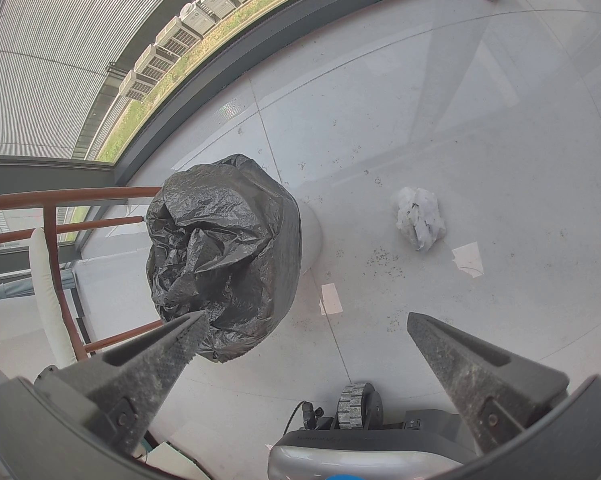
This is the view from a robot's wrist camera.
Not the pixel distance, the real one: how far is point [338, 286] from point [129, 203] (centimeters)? ~96.1 cm
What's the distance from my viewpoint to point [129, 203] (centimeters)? Close to 78.6 cm.
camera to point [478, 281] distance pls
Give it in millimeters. The camera is 326 mm from point [478, 281].
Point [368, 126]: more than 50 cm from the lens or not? No.
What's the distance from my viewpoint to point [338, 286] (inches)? Point [338, 286] sits about 17.6 in away.
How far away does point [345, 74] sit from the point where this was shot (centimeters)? Around 35.7 cm.
